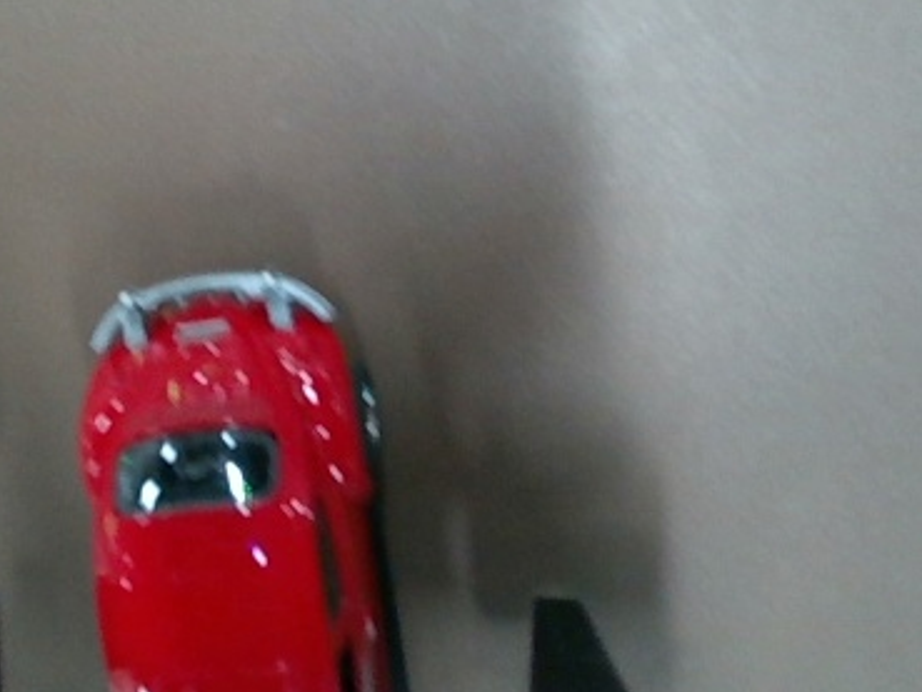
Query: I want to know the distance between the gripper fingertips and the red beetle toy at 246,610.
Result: That's about 3.8 cm.
